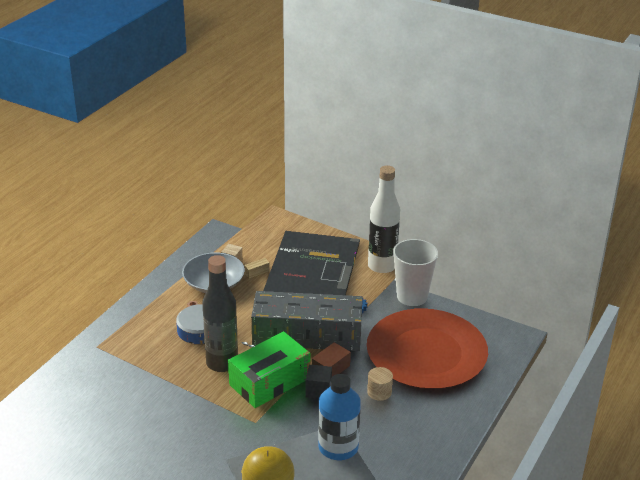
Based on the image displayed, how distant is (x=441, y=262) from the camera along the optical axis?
256.4 centimetres

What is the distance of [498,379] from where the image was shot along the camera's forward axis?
197.8cm

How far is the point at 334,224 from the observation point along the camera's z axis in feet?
8.767

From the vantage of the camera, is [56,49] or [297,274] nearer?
[297,274]

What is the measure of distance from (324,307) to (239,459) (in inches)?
16.73

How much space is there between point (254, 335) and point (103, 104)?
2.798 m

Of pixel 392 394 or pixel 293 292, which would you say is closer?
pixel 392 394

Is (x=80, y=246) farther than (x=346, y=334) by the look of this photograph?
Yes

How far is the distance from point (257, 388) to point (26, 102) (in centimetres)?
304.2

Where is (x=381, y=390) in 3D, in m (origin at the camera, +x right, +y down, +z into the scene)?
(0.108, 0.265, 1.916)

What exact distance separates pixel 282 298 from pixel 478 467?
3.472 ft

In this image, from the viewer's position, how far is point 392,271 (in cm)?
224.2

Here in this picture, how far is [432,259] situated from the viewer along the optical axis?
2.135 m

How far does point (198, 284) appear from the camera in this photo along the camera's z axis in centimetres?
219.1

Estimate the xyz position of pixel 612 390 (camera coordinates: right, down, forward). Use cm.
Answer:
(86.5, 44.5, 321.6)

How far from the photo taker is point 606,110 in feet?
7.075

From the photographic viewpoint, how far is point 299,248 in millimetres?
2287

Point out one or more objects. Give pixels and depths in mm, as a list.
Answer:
- cup (414, 270): 2085 mm
- box (268, 369): 1900 mm
